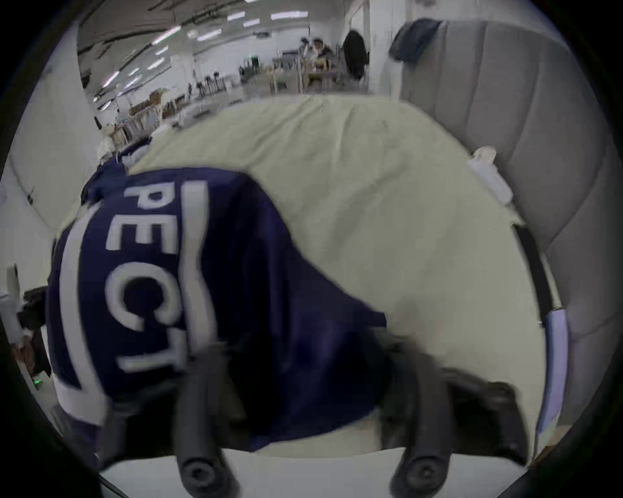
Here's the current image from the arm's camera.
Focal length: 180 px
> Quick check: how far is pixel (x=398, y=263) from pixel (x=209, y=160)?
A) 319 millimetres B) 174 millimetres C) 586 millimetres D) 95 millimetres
A)
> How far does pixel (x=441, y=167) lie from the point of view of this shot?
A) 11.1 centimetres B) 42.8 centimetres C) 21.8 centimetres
C)
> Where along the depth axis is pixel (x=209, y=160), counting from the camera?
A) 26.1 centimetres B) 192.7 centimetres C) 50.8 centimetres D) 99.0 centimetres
A)
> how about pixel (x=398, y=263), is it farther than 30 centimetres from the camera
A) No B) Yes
A)
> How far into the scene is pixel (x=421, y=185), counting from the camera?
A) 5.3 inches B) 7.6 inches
B)
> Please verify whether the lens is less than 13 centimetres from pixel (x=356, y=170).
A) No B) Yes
A)
